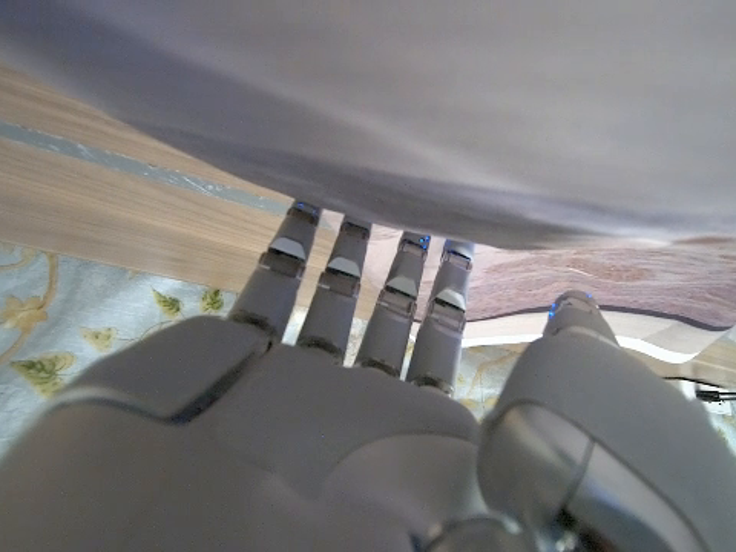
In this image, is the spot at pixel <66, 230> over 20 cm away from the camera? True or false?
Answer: true
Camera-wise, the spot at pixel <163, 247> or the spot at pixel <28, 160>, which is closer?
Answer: spot at pixel <28, 160>
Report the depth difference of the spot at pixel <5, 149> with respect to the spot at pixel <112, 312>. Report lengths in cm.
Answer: -21.2
